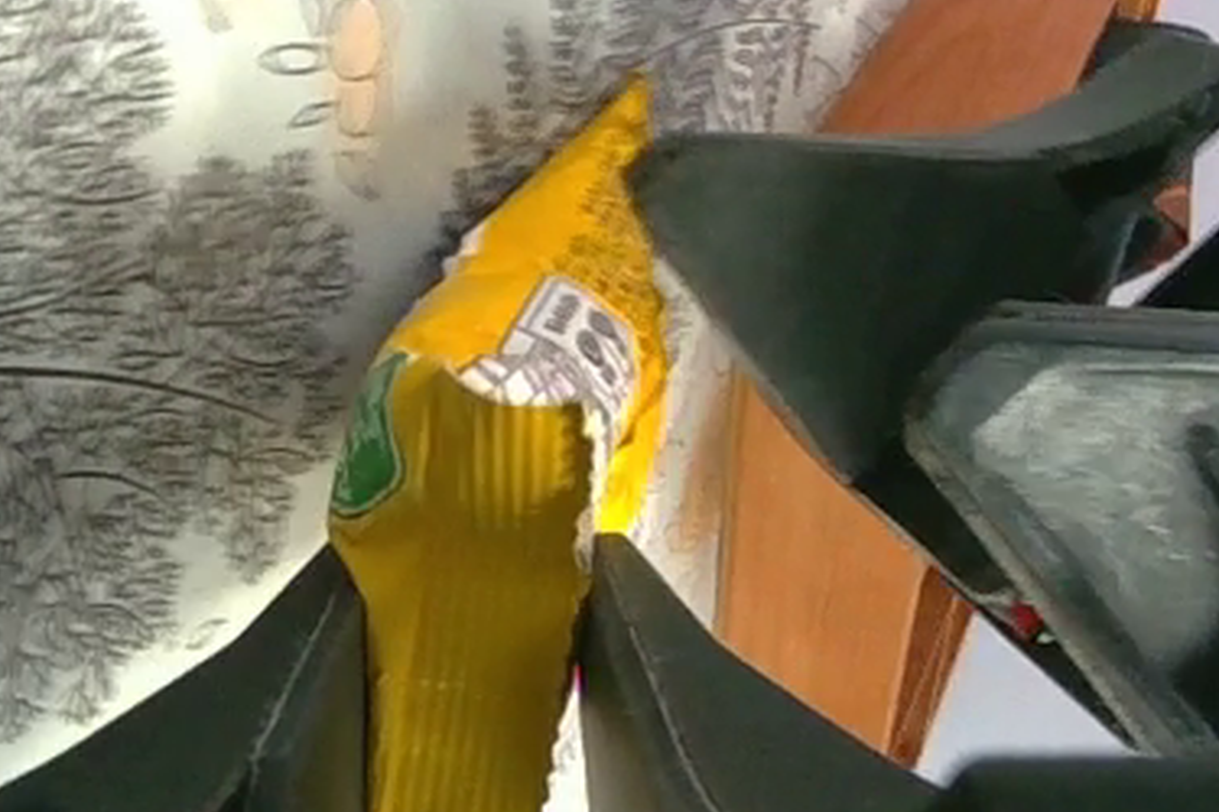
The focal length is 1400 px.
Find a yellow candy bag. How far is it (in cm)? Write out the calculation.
Location: (502, 443)
Edge pixels: (336, 471), (587, 539)
Size in the image = sqrt((587 - 336)**2 + (539 - 471)**2) = 260 px
Real size ~ 2.4 cm
Distance from the camera = focal length * real size / size in the image = 1400 * 2.4 / 260 = 12.9 cm
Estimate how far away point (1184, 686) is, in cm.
16.4
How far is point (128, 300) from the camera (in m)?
0.128
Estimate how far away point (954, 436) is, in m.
0.141
